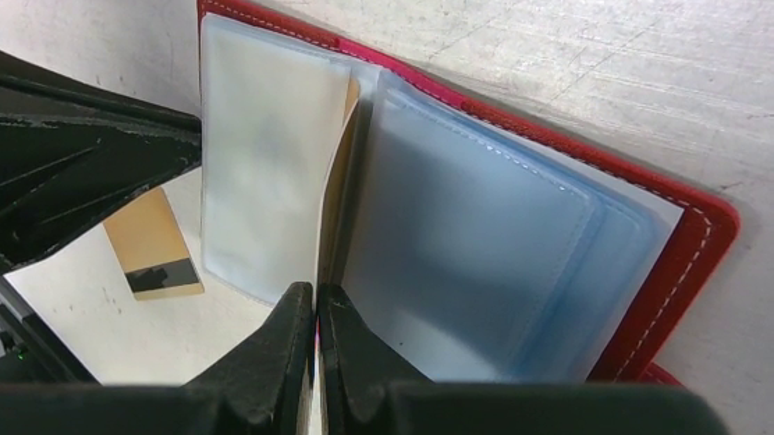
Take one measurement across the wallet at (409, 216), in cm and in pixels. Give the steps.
Real size: about 14.6 cm
Edges: (203, 127), (671, 329)
Size in the image = sqrt((671 - 203)^2 + (329 - 127)^2) = 510 px
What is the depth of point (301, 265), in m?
0.183
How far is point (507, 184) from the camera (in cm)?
12.1
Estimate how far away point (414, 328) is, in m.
0.154
